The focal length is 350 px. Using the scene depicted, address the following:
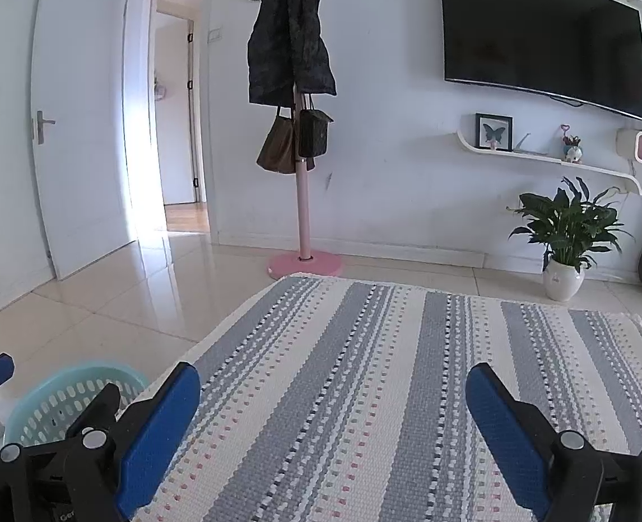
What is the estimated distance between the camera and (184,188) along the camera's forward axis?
3.436 m

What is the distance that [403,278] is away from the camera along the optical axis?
5.040 ft

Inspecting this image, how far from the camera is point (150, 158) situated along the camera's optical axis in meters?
2.420

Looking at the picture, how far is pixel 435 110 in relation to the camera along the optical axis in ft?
4.732

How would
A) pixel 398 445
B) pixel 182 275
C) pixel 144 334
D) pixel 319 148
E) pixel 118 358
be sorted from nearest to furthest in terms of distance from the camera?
pixel 398 445
pixel 118 358
pixel 144 334
pixel 319 148
pixel 182 275

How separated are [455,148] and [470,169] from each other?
0.411 feet

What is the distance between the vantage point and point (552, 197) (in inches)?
54.70

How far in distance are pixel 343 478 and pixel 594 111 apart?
183.8 cm

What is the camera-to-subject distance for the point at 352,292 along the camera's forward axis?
21.33 inches

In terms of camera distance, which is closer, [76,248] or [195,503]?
[195,503]

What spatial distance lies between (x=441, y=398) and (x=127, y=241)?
96.40 inches

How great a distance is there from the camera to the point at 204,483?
228mm

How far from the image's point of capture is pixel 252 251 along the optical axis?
1.949 metres

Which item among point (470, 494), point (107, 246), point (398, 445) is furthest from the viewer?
point (107, 246)

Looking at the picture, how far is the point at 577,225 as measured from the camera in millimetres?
1098

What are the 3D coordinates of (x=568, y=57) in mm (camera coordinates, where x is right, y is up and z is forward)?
(1114, 954, 1067)

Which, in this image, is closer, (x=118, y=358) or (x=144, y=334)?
(x=118, y=358)

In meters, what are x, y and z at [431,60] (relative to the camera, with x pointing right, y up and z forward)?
(0.499, 0.941, 1.352)

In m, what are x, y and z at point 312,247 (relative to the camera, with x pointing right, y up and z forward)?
(-0.045, 0.072, 1.893)

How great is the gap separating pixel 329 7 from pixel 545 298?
1.736 metres

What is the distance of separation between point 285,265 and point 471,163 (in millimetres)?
1013

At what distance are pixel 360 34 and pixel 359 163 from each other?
2.180ft

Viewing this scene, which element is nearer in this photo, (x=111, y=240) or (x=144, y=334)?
(x=144, y=334)
